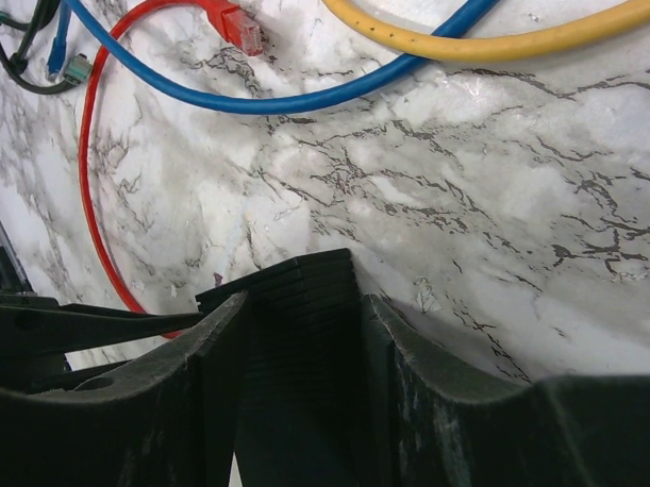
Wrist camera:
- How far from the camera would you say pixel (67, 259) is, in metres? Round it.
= 0.36
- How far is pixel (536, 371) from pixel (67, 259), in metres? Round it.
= 0.37
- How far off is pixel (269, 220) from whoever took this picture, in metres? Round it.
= 0.18
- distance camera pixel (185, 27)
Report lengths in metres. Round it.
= 0.22
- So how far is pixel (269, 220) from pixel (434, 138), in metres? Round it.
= 0.08
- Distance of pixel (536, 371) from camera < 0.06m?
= no
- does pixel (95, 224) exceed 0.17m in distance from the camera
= yes
